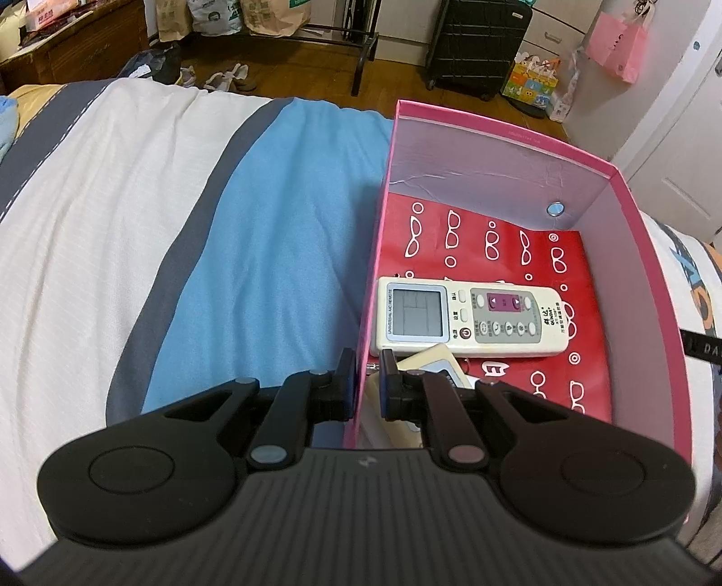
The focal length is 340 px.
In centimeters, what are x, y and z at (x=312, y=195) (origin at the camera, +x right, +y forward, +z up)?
(-4.6, 29.4, 7.5)

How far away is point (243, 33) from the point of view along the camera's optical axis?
1035 mm

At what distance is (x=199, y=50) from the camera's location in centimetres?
120.5

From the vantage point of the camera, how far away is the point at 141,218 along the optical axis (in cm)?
25.3

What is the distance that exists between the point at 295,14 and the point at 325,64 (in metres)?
0.300

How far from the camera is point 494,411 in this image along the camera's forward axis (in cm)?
7.4

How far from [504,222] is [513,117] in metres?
1.366

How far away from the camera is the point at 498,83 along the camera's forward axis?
1.232 metres

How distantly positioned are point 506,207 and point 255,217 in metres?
0.224

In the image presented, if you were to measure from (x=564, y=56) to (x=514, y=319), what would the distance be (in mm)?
1732

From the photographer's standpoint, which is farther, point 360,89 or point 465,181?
point 360,89

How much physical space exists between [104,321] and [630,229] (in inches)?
16.60

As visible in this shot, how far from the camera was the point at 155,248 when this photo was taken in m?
0.243

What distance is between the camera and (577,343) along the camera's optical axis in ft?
0.749

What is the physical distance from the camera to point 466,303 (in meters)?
0.218

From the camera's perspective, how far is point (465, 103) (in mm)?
1284

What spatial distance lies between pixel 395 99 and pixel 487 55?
457mm

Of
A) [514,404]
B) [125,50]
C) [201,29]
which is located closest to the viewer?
[514,404]

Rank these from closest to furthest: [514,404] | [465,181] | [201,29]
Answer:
[514,404], [465,181], [201,29]

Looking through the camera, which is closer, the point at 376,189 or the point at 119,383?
the point at 119,383

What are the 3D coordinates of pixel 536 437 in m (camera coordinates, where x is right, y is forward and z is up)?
(0.037, 0.060, -0.034)

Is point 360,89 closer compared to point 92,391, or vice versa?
point 92,391

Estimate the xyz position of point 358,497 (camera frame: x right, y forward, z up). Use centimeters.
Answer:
(-0.1, 4.9, -3.8)
